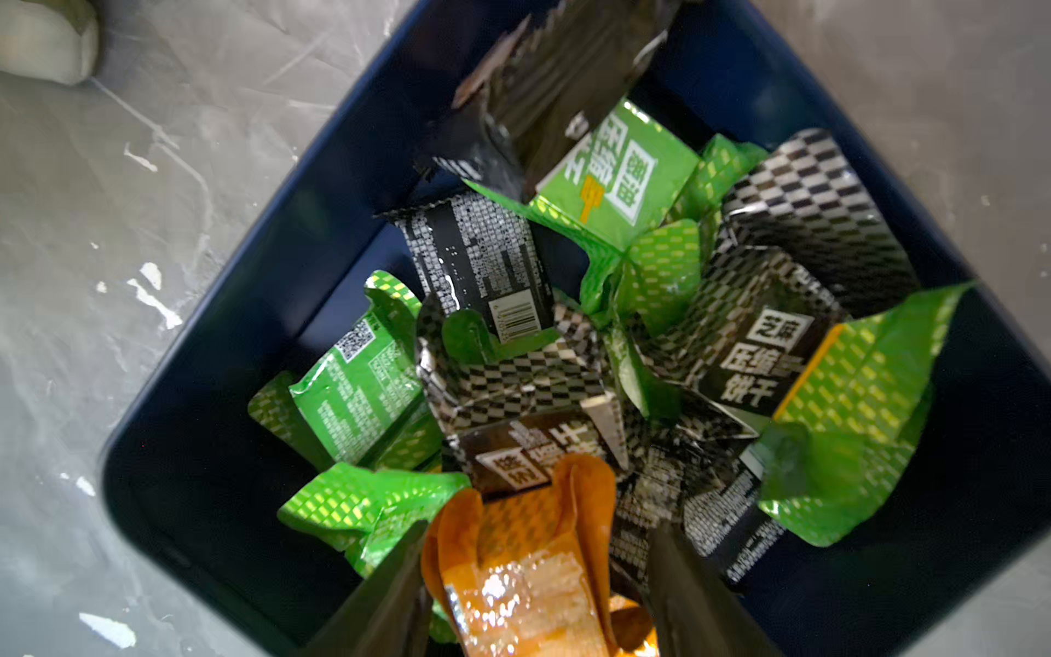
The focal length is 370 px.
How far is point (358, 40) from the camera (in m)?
0.133
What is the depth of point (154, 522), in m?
0.101
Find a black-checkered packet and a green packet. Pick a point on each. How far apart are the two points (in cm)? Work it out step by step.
Black-checkered packet: at (801, 206), depth: about 9.5 cm
Green packet: at (841, 441), depth: about 10.1 cm
Gap in the image plane: about 6.0 cm
Depth gap = 10.1 - 9.5 = 0.6 cm
Straight-line distance = sqrt(gap in the image plane^2 + depth gap^2) = sqrt(6.0^2 + 0.6^2) = 6.0 cm
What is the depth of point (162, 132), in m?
0.139
